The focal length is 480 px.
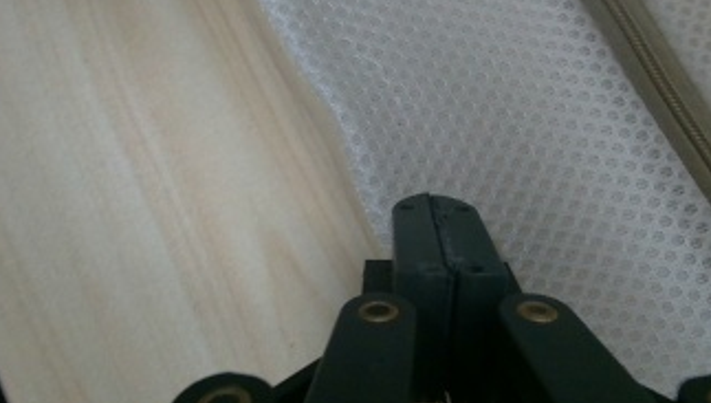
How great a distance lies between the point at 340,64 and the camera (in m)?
0.12

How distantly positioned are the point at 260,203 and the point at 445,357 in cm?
6.5

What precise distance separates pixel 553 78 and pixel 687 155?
0.04 meters

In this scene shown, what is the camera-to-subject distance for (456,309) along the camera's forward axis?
6.3 centimetres

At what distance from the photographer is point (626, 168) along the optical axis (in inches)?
4.02

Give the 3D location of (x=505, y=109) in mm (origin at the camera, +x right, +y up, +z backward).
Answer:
(34, 21, -107)

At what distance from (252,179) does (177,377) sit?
0.05 meters

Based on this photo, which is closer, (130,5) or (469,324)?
(469,324)

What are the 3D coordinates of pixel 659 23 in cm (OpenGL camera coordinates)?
(7.9, 4.7, -11.9)

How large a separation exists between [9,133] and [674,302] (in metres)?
0.16

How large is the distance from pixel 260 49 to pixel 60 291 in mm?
74

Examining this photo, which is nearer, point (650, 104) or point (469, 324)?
point (469, 324)

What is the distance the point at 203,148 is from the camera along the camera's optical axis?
0.388 ft

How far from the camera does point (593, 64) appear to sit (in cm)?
11.3

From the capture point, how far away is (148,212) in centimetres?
11.6

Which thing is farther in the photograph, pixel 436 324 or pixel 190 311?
pixel 190 311

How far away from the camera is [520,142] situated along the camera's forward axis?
0.344 feet

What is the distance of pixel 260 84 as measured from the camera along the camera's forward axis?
0.12 metres

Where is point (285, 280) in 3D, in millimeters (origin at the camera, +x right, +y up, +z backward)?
(-16, -18, -112)

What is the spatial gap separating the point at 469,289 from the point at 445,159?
1.90 inches

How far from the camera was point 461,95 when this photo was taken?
108 millimetres
